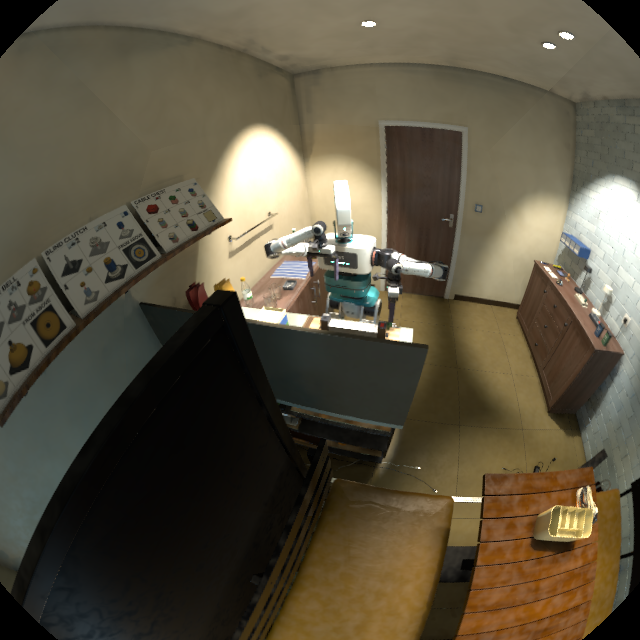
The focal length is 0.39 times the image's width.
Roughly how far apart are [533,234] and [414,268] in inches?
89.96

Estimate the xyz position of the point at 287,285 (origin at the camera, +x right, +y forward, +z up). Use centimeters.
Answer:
(-24.3, 184.4, 25.8)

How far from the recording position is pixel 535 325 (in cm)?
190.9

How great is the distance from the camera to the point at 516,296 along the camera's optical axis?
97.22 inches

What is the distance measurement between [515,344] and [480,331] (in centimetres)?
44.8

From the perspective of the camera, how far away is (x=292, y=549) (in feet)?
1.682

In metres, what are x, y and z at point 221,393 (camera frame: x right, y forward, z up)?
(-0.150, 0.348, -0.112)

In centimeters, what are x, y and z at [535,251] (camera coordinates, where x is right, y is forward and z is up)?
(249.6, 204.9, 79.3)

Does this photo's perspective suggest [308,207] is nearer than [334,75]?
No

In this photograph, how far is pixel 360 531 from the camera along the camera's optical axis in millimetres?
754

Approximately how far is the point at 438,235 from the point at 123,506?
2986 mm

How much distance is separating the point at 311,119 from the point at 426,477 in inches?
132.21

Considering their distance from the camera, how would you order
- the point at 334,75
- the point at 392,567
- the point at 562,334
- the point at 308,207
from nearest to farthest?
the point at 392,567
the point at 562,334
the point at 334,75
the point at 308,207

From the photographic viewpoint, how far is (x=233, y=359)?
14.63 inches

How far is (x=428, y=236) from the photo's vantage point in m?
2.498

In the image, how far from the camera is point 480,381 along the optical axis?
6.114ft

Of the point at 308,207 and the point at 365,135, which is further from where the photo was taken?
the point at 308,207

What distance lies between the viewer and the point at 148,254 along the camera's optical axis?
0.809 metres

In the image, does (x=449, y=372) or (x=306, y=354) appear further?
(x=449, y=372)

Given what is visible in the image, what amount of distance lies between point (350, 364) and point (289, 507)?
22.45 inches

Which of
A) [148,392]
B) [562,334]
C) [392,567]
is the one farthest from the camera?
[562,334]

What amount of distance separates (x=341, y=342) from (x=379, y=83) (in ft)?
8.520

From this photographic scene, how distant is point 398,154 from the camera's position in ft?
6.732
